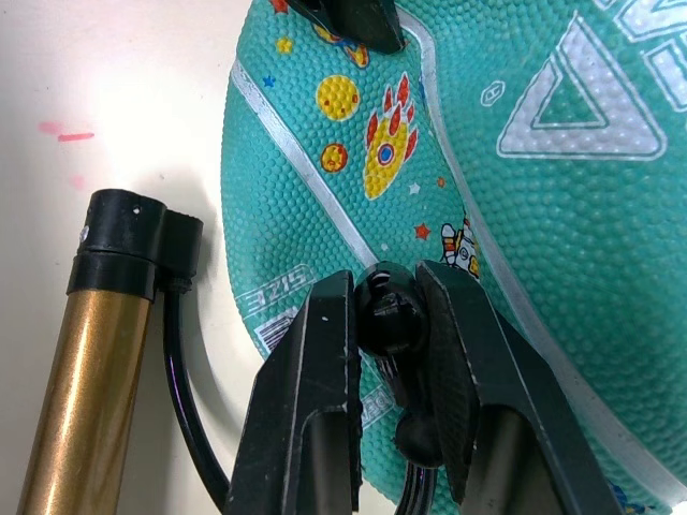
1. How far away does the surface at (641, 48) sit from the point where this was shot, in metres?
0.068 metres
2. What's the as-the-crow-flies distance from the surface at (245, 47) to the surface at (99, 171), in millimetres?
122 millimetres
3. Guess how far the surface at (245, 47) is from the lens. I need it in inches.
4.9 inches
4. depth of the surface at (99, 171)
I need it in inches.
8.0 inches
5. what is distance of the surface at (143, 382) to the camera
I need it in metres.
0.173 metres
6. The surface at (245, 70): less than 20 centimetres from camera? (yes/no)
Yes
